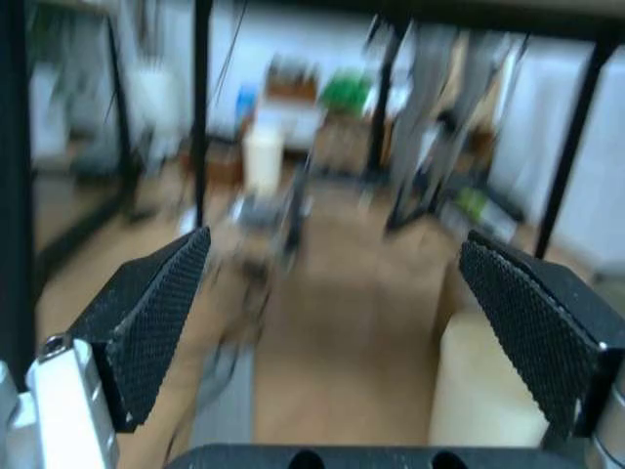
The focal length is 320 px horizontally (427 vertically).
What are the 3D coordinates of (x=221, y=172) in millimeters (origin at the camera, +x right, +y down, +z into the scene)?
(-559, -297, 1987)

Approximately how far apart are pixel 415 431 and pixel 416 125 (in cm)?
76.0

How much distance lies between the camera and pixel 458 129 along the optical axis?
1.274 metres

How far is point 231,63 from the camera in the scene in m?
2.560

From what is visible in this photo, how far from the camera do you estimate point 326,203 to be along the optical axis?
2019 mm

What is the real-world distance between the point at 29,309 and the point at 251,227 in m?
1.218

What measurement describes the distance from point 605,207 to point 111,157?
2.637 meters

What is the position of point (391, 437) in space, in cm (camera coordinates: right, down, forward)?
(20.3, 38.0, 79.6)

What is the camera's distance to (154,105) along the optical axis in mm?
2223

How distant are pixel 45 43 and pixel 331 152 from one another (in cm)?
198.7

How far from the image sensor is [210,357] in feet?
2.894

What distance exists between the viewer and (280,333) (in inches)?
41.56

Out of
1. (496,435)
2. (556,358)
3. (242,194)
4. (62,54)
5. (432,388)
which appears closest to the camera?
(556,358)

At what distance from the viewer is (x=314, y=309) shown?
3.861ft

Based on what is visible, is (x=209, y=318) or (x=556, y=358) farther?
(x=209, y=318)

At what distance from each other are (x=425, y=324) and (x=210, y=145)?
1637mm

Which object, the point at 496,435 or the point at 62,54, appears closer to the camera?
the point at 496,435

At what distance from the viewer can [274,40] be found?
250.0 cm

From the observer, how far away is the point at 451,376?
65.6 centimetres

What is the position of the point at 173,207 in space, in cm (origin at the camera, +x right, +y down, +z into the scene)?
(-74.5, -11.4, 172.0)

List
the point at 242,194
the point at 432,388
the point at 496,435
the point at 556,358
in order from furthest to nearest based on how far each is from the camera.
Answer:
the point at 242,194 → the point at 432,388 → the point at 496,435 → the point at 556,358

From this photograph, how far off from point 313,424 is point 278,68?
197.7 centimetres
